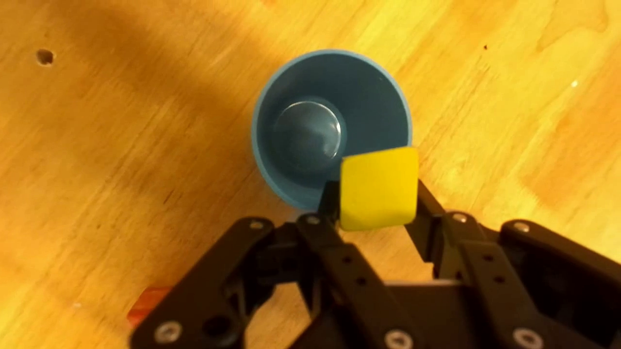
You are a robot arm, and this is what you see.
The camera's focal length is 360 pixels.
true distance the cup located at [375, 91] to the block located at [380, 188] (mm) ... 66
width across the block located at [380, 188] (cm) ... 3.0
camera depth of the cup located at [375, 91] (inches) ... 7.1
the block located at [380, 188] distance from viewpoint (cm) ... 13.7
